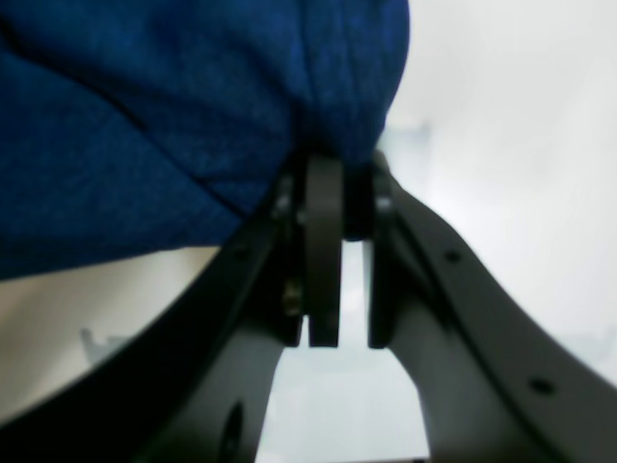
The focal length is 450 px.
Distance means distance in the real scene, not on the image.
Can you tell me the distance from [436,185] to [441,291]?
70 mm

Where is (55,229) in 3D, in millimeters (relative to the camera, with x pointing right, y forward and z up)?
(-69, 131, 1)

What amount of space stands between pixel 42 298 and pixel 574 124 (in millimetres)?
171

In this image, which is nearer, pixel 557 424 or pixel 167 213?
pixel 557 424

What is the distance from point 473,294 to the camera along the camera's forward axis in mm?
70

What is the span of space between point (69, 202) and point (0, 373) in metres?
0.074

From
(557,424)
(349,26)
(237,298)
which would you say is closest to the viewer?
(557,424)

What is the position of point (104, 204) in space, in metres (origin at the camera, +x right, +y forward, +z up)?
(-0.055, 0.128, 0.008)

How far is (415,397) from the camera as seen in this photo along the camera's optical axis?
0.546ft

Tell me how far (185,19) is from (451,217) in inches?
3.64

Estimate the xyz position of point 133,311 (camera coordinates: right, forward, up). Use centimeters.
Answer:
(-5.5, 15.1, -2.6)

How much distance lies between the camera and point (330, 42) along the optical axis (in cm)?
10.8

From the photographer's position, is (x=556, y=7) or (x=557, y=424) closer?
(x=557, y=424)

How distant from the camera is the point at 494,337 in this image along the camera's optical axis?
0.202 feet

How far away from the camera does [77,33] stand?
0.113m

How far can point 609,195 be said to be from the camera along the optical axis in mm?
137

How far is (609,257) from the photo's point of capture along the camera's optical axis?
0.144 meters

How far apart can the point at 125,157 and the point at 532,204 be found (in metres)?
0.120

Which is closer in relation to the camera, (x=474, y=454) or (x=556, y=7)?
(x=474, y=454)

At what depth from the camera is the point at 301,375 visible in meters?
0.162

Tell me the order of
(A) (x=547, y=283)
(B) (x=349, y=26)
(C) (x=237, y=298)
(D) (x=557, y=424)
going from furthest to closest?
1. (A) (x=547, y=283)
2. (B) (x=349, y=26)
3. (C) (x=237, y=298)
4. (D) (x=557, y=424)

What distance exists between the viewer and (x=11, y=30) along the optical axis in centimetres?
11.6

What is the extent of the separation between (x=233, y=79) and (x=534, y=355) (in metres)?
0.093
